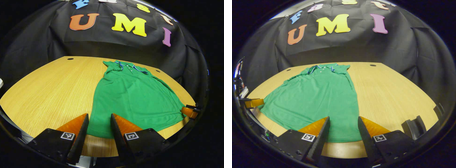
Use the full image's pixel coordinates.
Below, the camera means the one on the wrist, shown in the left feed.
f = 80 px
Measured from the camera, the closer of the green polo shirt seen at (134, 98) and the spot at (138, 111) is the spot at (138, 111).
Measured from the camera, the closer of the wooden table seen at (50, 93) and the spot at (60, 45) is the wooden table seen at (50, 93).
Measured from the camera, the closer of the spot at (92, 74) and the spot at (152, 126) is the spot at (152, 126).
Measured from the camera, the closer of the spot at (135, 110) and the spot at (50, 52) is the spot at (135, 110).
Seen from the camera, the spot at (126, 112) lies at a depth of seventeen centimetres.
